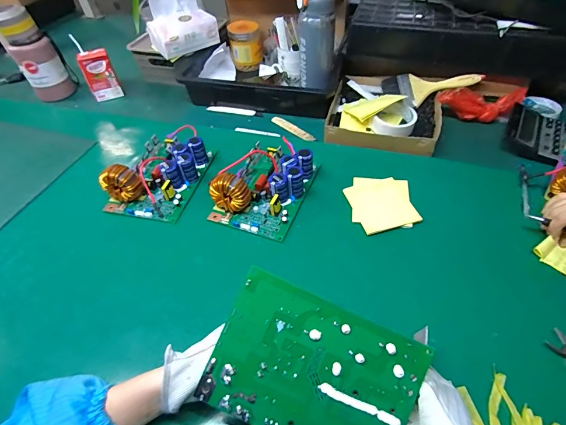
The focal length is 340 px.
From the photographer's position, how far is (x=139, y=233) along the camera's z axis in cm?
57.6

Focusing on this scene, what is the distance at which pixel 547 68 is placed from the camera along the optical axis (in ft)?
2.256

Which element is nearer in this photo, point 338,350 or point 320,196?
point 338,350

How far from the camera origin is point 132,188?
58.6 centimetres

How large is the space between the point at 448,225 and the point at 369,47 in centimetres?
47.0

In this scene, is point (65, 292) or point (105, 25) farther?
point (105, 25)

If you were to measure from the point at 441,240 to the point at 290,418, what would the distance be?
1.112 ft

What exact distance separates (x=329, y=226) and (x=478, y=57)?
522 millimetres

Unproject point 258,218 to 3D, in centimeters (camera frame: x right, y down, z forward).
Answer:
(-3.9, 0.9, 56.3)

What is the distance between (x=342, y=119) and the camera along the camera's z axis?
725 mm

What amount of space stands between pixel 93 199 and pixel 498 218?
0.699 m

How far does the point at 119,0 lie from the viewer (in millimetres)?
1323

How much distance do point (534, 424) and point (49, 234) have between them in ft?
2.385

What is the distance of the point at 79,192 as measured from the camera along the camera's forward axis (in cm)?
64.2

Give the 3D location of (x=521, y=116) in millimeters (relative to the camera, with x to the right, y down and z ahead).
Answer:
(502, -202, 686)

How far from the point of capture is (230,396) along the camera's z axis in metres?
0.331

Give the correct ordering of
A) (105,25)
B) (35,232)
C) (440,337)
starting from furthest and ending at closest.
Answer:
(105,25), (35,232), (440,337)

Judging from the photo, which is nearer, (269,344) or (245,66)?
(269,344)

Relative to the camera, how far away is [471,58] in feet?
2.322

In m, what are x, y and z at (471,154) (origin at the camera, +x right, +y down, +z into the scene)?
(0.374, -0.114, 0.652)

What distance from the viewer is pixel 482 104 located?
0.702 meters

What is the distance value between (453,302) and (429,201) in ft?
0.588

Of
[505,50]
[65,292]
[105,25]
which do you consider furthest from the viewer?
[105,25]
